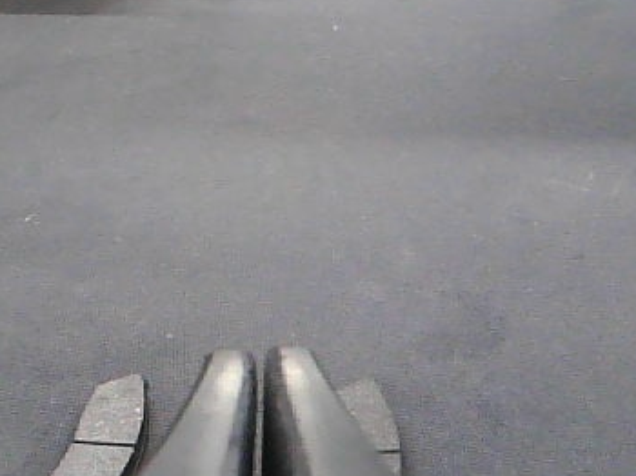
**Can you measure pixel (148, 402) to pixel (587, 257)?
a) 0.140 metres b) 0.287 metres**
b) 0.287 metres

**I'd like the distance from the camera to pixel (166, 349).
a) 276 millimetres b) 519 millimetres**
b) 519 millimetres

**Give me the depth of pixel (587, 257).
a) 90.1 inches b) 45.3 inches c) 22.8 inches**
c) 22.8 inches

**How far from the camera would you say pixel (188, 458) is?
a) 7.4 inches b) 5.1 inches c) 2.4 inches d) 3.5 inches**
d) 3.5 inches

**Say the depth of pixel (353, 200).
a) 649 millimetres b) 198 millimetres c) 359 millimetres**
a) 649 millimetres

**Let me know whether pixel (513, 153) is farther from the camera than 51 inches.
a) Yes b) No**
b) No

